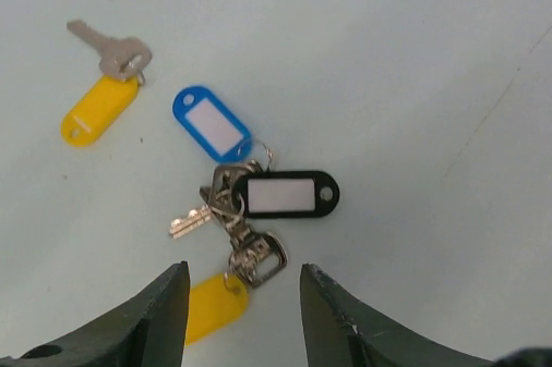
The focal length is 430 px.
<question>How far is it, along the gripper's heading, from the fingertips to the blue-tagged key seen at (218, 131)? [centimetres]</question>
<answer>8.3</answer>
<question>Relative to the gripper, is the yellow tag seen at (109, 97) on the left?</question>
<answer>Yes</answer>
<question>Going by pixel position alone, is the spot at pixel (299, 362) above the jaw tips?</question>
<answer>No</answer>
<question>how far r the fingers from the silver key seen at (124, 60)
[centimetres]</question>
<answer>13.8</answer>
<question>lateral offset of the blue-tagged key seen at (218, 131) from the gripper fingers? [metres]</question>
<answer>0.012 to the left</answer>
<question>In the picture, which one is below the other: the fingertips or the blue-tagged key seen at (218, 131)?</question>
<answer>The fingertips</answer>
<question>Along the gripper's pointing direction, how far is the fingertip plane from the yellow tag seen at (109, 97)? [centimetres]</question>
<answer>10.5</answer>
